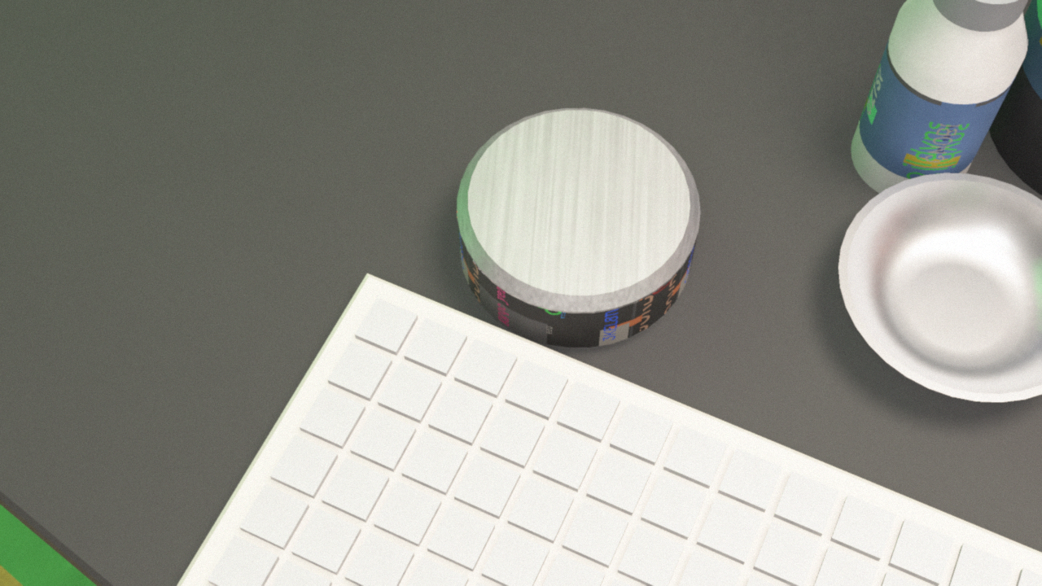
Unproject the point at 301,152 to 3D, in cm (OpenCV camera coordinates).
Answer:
(-8.5, -5.4, 51.1)

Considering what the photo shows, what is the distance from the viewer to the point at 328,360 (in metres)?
0.45

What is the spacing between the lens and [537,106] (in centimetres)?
52.2

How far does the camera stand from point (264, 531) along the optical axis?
41.8 centimetres

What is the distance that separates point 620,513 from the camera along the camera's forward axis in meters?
0.42

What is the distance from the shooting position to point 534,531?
41.8 centimetres

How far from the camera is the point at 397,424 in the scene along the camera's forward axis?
1.432 ft

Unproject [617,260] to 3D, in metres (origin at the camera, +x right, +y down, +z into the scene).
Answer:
(0.033, -0.011, 0.446)

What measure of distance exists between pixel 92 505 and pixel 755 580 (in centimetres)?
21.8

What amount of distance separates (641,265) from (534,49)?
133 mm

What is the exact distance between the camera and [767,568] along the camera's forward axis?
0.41 metres

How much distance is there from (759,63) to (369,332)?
19.8cm

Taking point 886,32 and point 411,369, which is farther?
point 886,32

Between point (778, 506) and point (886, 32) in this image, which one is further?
point (886, 32)

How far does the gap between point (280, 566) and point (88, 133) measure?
0.662 feet

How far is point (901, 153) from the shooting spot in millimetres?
477

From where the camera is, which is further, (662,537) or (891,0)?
(891,0)
